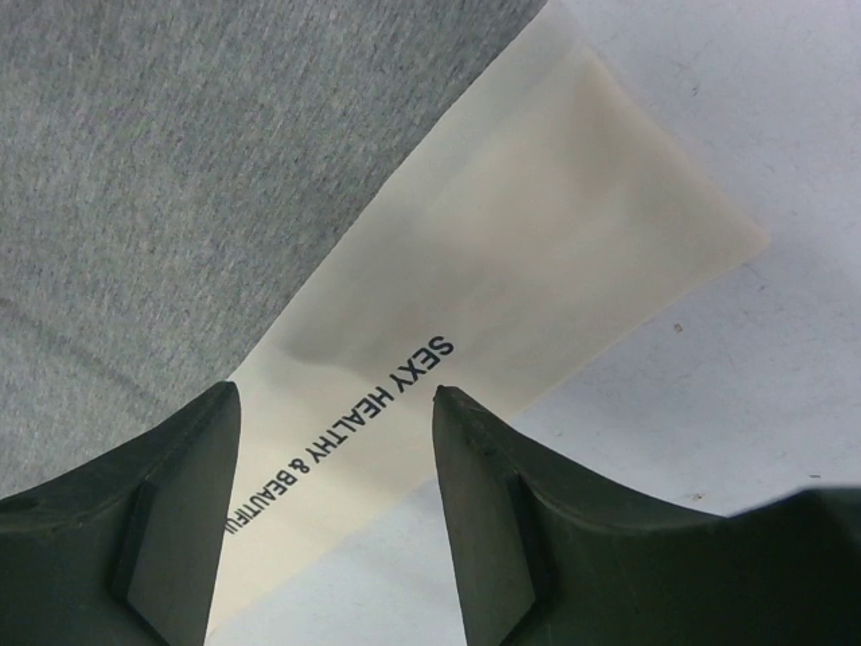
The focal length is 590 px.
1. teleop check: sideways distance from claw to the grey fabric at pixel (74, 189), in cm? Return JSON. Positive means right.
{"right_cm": -7.0}
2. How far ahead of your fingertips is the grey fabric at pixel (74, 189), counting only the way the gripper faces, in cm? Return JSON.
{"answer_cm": 4.7}
